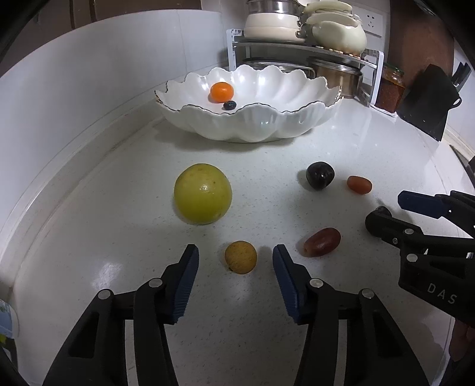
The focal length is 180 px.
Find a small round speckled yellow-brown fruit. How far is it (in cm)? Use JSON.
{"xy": [240, 255], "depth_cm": 11.5}
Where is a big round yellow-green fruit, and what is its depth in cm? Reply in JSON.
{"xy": [203, 193], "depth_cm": 12.9}
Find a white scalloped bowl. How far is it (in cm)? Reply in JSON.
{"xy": [279, 105], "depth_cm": 29.4}
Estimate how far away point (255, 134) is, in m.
0.178
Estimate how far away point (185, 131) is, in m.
0.263
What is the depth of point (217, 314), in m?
0.105
